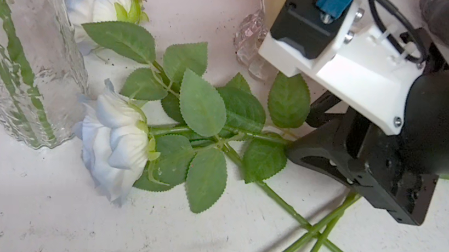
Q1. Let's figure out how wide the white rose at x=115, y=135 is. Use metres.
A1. 0.053 m

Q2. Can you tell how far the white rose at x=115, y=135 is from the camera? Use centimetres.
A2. 23.9 cm

